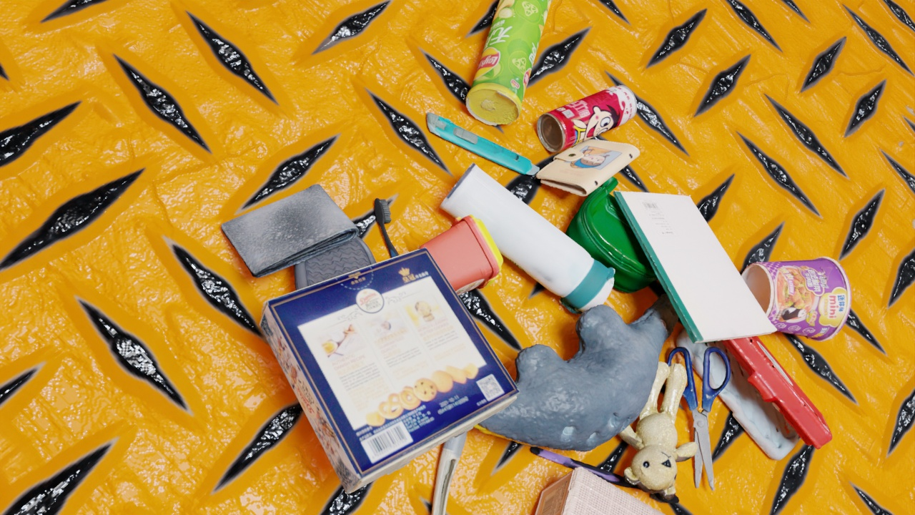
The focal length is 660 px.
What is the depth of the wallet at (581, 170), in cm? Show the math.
Edge pixels: (536, 176), (639, 151)
Real size parallel to the image plane: about 13.6 cm
Size in the image = sqrt((639 - 536)^2 + (176 - 151)^2) = 106 px
Depth = focal length * real size / size in the image = 660 * 13.6 / 106 = 84.7 cm
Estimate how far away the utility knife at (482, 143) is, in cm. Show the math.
Edge pixels: (425, 119), (535, 173)
Real size parallel to the image plane: about 15.6 cm
Size in the image = sqrt((535 - 425)^2 + (173 - 119)^2) = 123 px
Depth = focal length * real size / size in the image = 660 * 15.6 / 123 = 83.7 cm
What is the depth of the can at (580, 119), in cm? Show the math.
Edge pixels: (539, 138), (635, 96)
Real size parallel to the image plane: about 13.9 cm
Size in the image = sqrt((635 - 539)^2 + (138 - 96)^2) = 105 px
Depth = focal length * real size / size in the image = 660 * 13.9 / 105 = 87.4 cm
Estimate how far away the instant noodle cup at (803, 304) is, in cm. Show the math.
Edge pixels: (744, 280), (849, 280)
Real size parallel to the image plane: about 13.6 cm
Size in the image = 849 - 744 = 105 px
Depth = focal length * real size / size in the image = 660 * 13.6 / 105 = 85.5 cm
